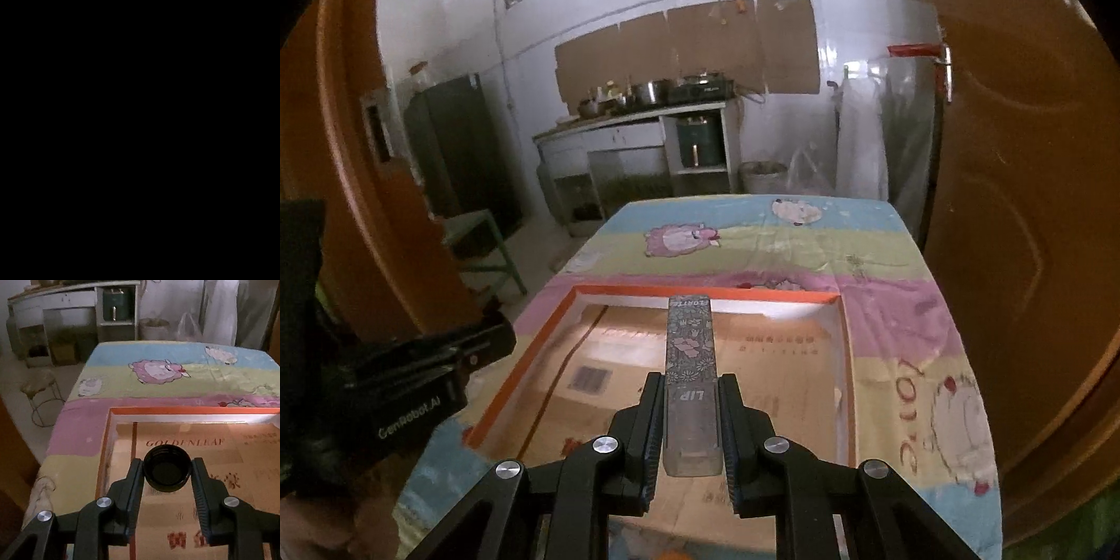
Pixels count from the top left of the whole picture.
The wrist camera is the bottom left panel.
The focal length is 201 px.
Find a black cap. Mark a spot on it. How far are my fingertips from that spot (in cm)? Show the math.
Where the fingertips would meet: at (168, 464), depth ≈ 13.1 cm
Black cap: at (166, 472), depth ≈ 12.2 cm
Ahead = object depth − fingertip depth = 12.2 − 13.1 = -0.9 cm
Right of the fingertips ≈ -0.1 cm
Down from the fingertips ≈ 0.3 cm
Distance = √(ahead² + right² + down²) = √((-0.9)² + (-0.1)² + 0.3²) = 1.0 cm
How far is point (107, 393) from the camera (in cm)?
36.7
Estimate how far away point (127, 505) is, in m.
0.078
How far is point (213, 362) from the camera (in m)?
0.487
